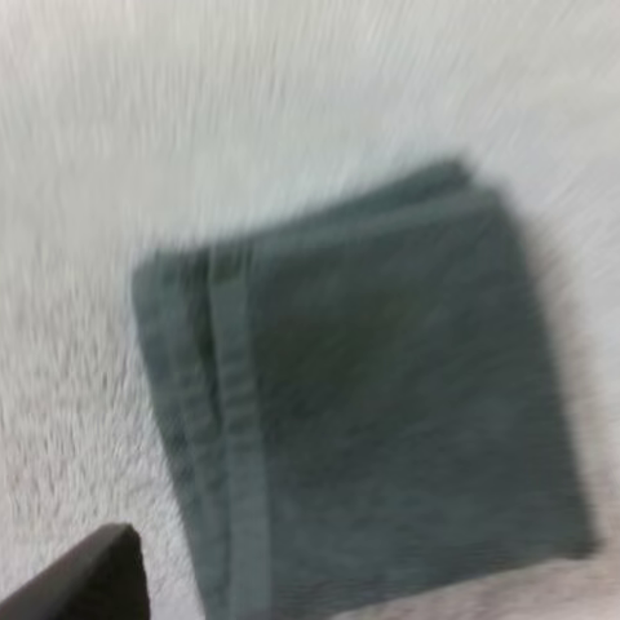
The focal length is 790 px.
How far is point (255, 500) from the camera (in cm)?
28.6
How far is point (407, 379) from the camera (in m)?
0.285
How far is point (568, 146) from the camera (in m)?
0.303
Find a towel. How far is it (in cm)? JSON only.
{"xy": [353, 380], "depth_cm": 28.4}
